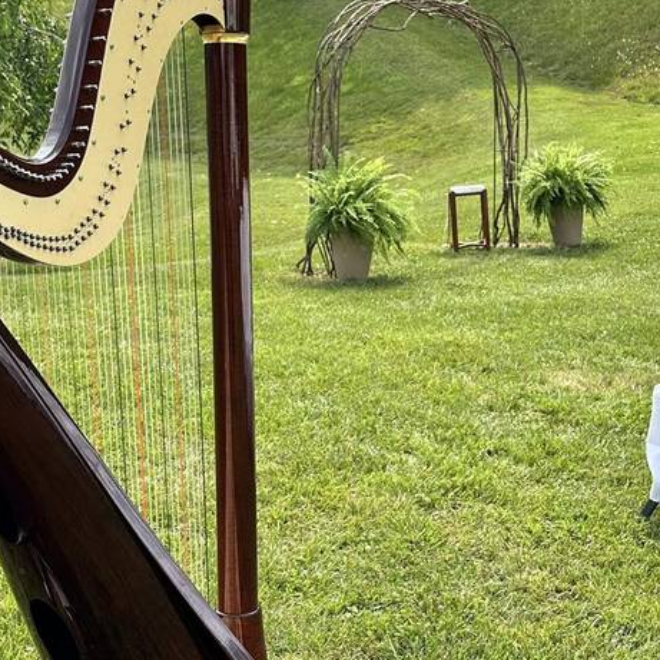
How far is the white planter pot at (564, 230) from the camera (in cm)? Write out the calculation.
Endpoints: (565, 206), (565, 249)
True span ≈ 38.3 cm
Apparent span = 249 − 206 = 43 px
Focal length ≈ 1040 px
Distance from the camera = focal length × true span ÷ apparent span = 1040 × 38.3 ÷ 43 = 926.3 cm
